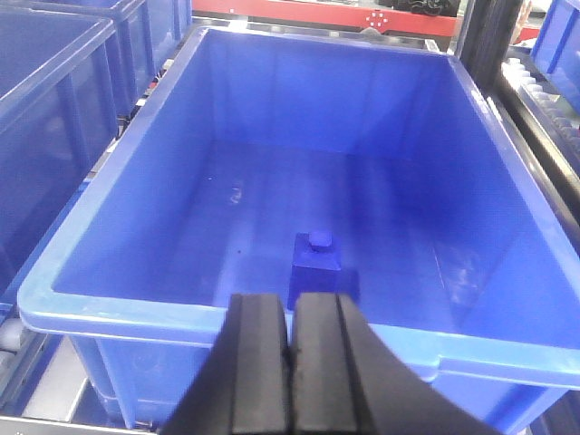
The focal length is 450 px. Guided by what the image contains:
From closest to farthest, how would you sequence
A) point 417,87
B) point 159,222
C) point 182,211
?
point 159,222, point 182,211, point 417,87

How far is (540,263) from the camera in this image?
339mm

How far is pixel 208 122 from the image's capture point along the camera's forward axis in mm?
639

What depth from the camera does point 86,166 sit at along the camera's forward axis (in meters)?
0.583

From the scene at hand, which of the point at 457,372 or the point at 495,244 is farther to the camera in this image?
the point at 495,244

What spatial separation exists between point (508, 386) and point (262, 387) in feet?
0.882

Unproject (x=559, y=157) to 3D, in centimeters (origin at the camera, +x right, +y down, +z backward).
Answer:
(44.0, -7.4, -73.8)

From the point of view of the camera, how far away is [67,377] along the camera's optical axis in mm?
366

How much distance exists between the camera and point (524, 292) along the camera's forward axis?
1.165 ft

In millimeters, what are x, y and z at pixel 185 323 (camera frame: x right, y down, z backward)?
(-60, 69, -255)

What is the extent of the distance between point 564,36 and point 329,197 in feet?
2.272

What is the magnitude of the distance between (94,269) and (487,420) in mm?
295

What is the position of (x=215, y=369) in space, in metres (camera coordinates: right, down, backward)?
(-0.014, 0.031, -0.082)

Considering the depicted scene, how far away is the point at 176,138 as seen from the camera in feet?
1.601

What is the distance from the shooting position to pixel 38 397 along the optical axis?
0.352 meters

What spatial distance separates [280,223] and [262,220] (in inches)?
0.91

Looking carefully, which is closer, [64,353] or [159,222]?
[64,353]

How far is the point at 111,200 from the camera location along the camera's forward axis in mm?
338

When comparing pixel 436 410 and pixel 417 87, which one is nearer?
pixel 436 410

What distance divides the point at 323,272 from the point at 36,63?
20.85 inches

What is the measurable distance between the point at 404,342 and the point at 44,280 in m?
0.214

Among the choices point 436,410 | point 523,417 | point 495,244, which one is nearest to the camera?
point 436,410

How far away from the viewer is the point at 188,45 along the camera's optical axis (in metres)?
0.551
